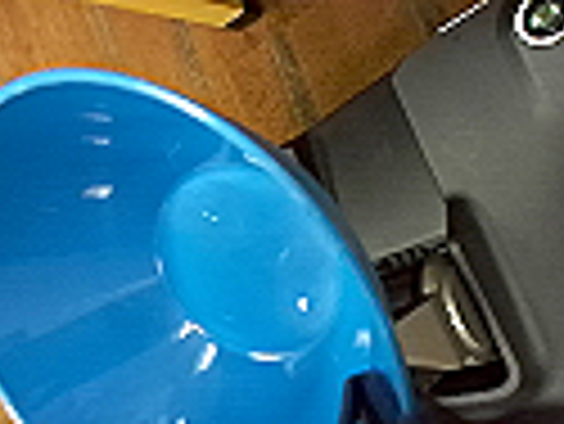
What's the camera depth reading for the surface at (51, 142)? Use a full sentence. The camera is separated from the surface at (51, 142) by 15.4 centimeters.
closer to camera: the surface at (507, 331) or the blue bowl at (142, 272)? Use a full sentence. For the surface at (507, 331) versus the blue bowl at (142, 272), closer to the camera is the blue bowl at (142, 272).
Give the depth of the surface at (38, 146) relative to the camera. Tell me briefly. The surface at (38, 146) sits 15.4 centimeters from the camera.
